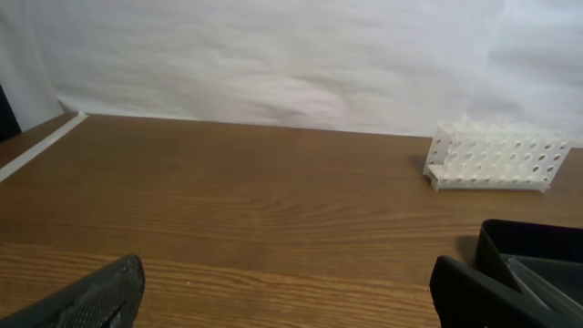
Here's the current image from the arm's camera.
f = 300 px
Is the white perforated rack at [486, 156] inside 300 mm of the manipulator's finger tips?
Nope
